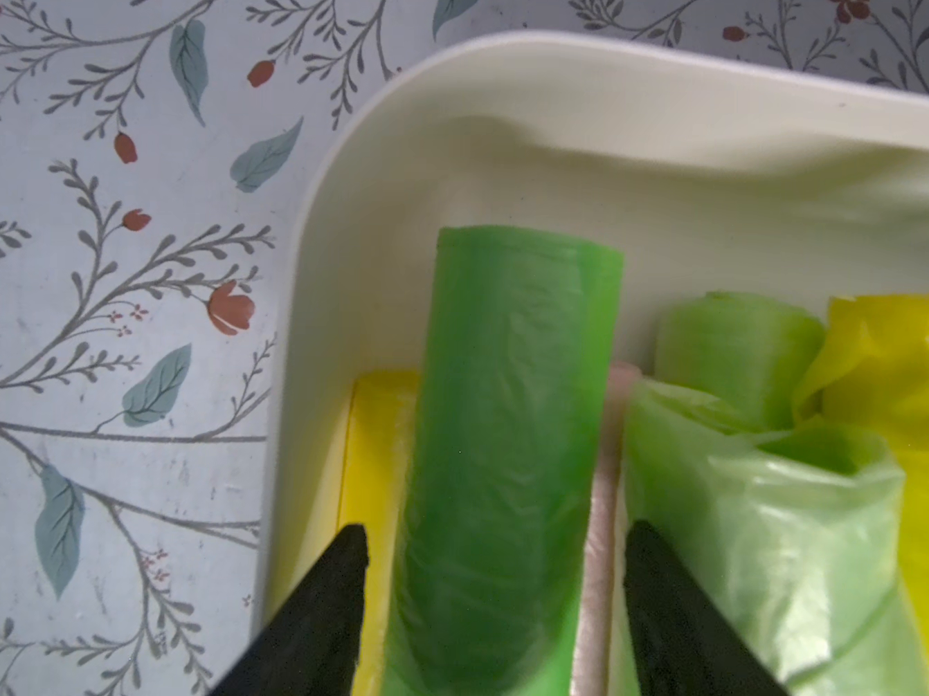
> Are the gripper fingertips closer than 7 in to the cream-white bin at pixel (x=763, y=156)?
yes
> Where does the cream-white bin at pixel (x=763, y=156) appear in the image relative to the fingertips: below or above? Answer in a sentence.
In the image, the cream-white bin at pixel (x=763, y=156) is above the fingertips.
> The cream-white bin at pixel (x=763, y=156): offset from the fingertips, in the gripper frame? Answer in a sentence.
The hand-frame displacement from the fingertips to the cream-white bin at pixel (x=763, y=156) is 3.0 in to the right, 2.3 in up and 2.8 in forward.
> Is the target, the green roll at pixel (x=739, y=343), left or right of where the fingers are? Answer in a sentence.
Horizontally, the green roll at pixel (x=739, y=343) is offset from the gripper to the right.
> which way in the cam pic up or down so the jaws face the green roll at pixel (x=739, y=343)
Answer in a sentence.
To line up on the green roll at pixel (x=739, y=343), the camera view shows the gripper should go up.
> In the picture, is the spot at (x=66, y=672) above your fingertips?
No.
